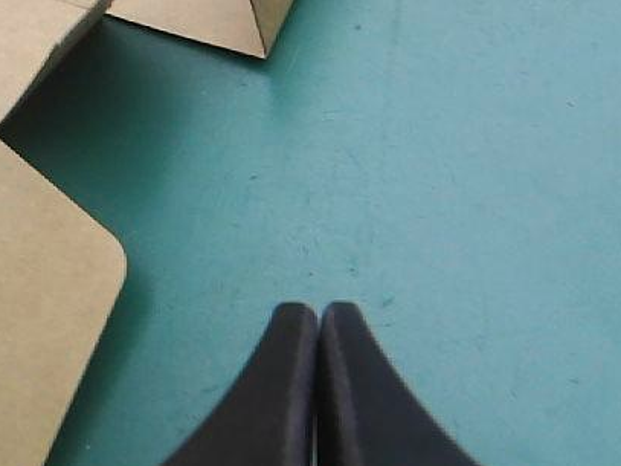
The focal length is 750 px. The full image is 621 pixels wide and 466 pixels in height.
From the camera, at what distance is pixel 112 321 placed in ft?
1.191

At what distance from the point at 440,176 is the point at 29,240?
8.12 inches

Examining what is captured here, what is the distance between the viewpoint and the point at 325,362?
0.330 feet

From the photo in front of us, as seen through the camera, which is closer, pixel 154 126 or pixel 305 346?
pixel 305 346

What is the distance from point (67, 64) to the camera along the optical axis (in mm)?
410

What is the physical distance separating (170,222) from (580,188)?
204mm

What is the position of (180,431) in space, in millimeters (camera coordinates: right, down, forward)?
(-57, 87, 345)

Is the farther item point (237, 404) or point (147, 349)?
point (147, 349)

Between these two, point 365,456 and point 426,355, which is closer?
point 365,456

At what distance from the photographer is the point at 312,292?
36.3 centimetres

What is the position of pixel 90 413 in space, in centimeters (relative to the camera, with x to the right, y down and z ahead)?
(-9.8, 8.0, 34.9)

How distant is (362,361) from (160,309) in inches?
10.84

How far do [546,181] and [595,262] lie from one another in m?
0.045

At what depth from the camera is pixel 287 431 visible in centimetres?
8.4

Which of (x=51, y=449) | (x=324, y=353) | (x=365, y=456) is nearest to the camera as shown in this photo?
(x=365, y=456)

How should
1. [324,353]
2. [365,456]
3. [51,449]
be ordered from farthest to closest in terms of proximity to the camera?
[51,449]
[324,353]
[365,456]

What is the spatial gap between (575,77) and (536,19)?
41mm

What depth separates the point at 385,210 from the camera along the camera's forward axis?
1.230ft

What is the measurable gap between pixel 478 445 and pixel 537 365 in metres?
0.044

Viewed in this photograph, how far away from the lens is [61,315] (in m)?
0.362

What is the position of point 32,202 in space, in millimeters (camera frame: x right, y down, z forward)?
(-140, -16, 382)

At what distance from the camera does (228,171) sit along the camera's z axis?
38.5cm

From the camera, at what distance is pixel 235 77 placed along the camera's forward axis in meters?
0.404
